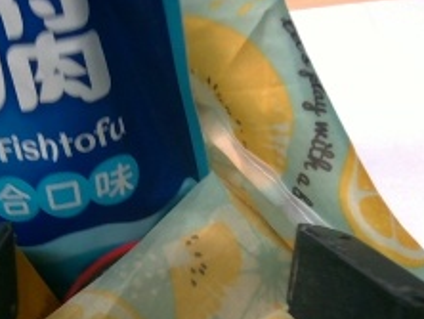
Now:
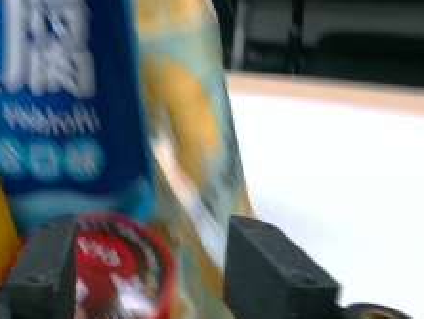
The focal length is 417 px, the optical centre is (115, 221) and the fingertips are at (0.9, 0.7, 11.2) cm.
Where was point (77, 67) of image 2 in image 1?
[80, 59]
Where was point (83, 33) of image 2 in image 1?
[79, 6]
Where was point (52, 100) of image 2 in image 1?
[54, 113]
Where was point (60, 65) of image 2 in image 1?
[53, 62]
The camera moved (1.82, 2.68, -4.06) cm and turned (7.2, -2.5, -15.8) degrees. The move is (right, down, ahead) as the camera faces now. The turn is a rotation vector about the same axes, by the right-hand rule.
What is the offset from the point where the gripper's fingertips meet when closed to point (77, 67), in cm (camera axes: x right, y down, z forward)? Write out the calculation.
Match in image 1: (80, 59)
Lens distortion: small
With the camera's turn undone = (80, 59) rotated by (-7.2, 2.5, 15.8) degrees = (136, 115)
Parallax in x = 136 - 77 = 59 px
Pixels from centre = 136 - 115 = 21 px
Depth = (focal length * move right - pixels from centre * move ahead) / parallax = (417 * 1.82 - 21 * (-4.06)) / 59 = (758.94 - (-85.26)) / 59 = 844.2 / 59 = 14.3 cm
Right of the camera = (x - centre x) * depth / focal length = (77 - 115) * 14.3 / 417 = -1.3 cm
Down from the camera = (y - centre y) * depth / focal length = (67 - 221) * 14.3 / 417 = -5.3 cm
Offset = (right, down, depth) - fingertips = (-1.3, -5.3, 14.3) - (0.9, 0.7, 11.2) = (-2.2, -6.0, 3.1) cm
Is that point where the fingertips would close? no
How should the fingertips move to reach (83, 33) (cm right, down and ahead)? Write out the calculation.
Match in image 1: (79, 6)
Lens distortion: small
With the camera's turn undone = (79, 6) rotated by (-7.2, 2.5, 15.8) degrees = (148, 69)
Parallax in x = 148 - 83 = 65 px
Pixels from centre = 148 - 115 = 33 px
Depth = (focal length * move right - pixels from centre * move ahead) / parallax = (417 * 1.82 - 33 * (-4.06)) / 65 = (758.94 - (-133.98)) / 65 = 892.92 / 65 = 13.7 cm
Right of the camera = (x - centre x) * depth / focal length = (83 - 115) * 13.7 / 417 = -1.1 cm
Down from the camera = (y - centre y) * depth / focal length = (33 - 221) * 13.7 / 417 = -6.2 cm
Offset = (right, down, depth) - fingertips = (-1.1, -6.2, 13.7) - (0.9, 0.7, 11.2) = (-2.0, -6.9, 2.5) cm
Is that point where the fingertips would close? no
